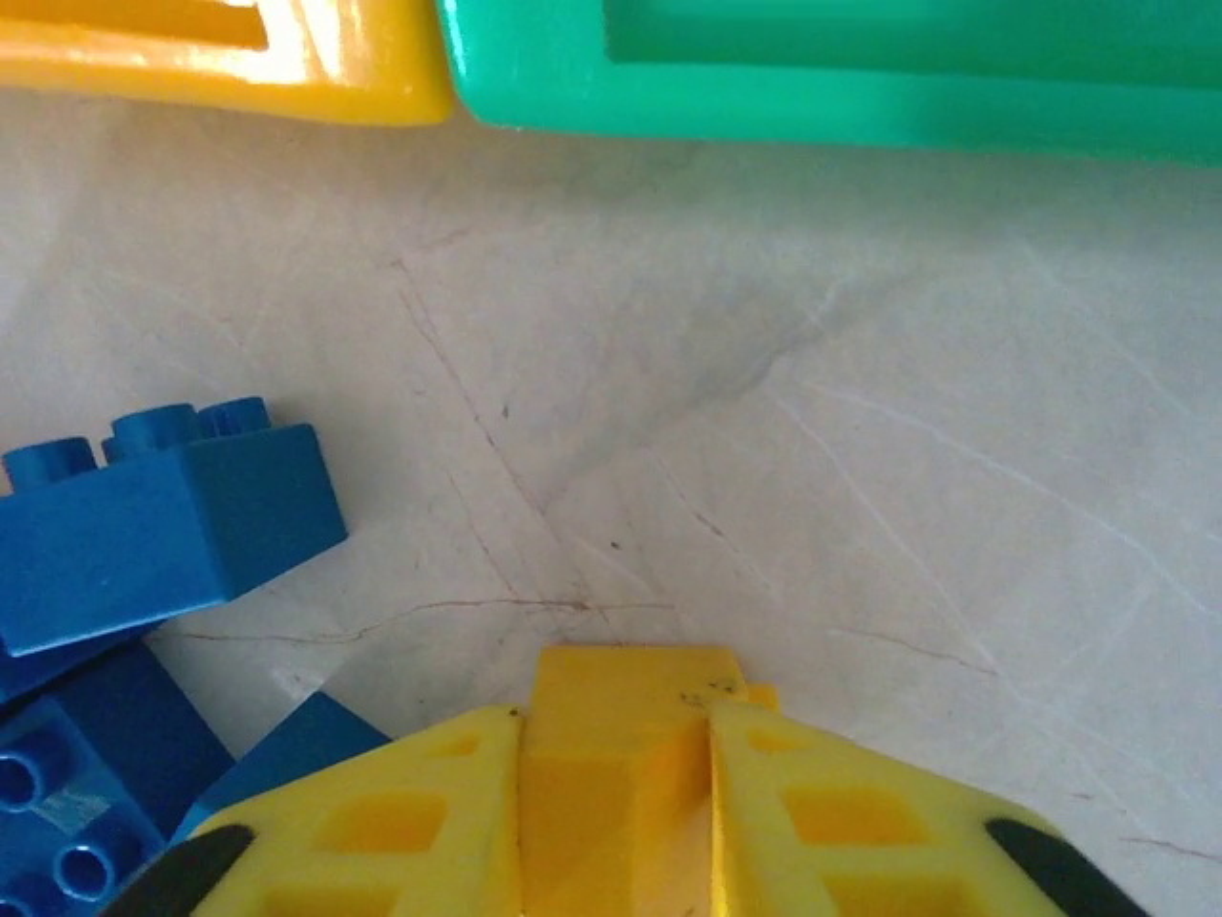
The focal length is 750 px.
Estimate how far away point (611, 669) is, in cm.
10.4
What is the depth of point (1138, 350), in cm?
10.1
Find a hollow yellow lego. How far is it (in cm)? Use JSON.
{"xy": [350, 62], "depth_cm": 7.1}
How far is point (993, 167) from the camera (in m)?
0.10
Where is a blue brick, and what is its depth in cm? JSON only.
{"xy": [210, 501], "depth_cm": 8.8}
